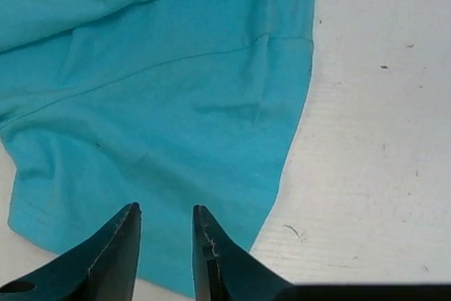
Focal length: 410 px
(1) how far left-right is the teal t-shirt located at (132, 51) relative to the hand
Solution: 0.026 meters to the left
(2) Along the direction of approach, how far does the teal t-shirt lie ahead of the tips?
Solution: 0.137 meters
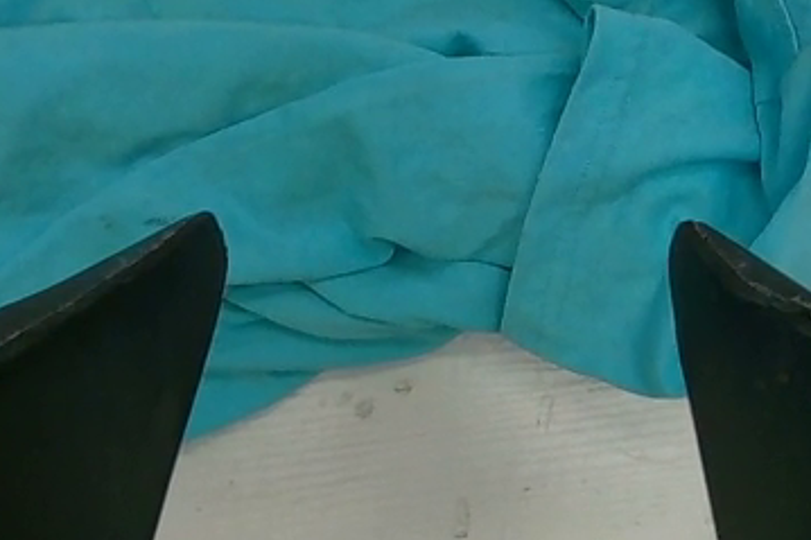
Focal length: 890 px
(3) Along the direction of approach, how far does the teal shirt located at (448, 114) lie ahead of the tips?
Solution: 0.099 meters
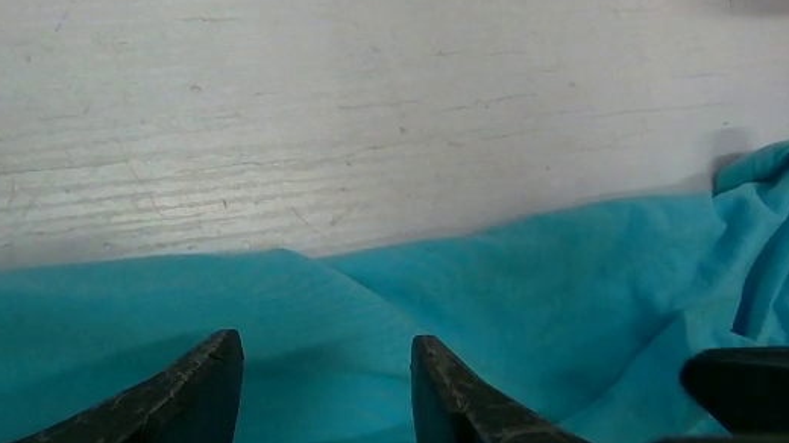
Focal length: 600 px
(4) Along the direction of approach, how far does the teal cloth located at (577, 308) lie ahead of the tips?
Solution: 0.058 meters
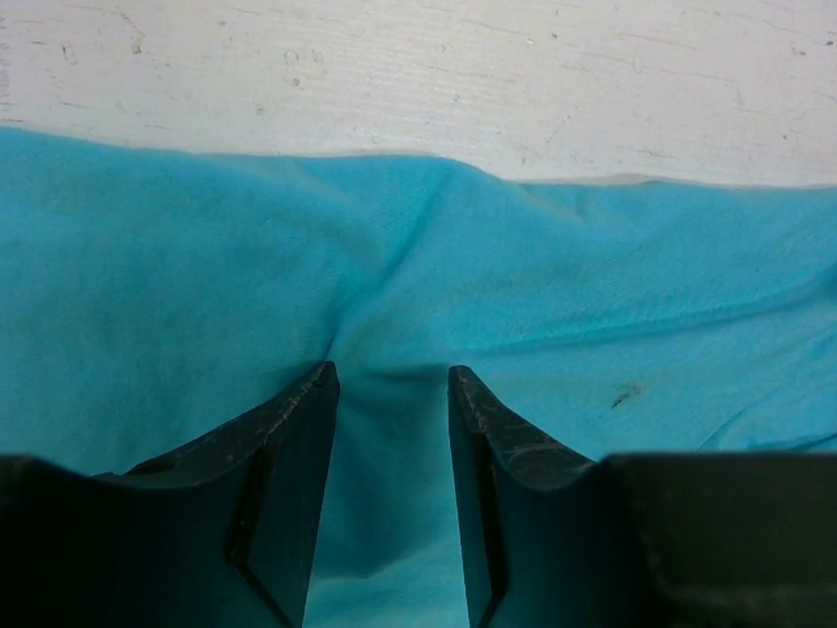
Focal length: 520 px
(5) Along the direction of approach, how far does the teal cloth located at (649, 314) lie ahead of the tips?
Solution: 0.034 meters
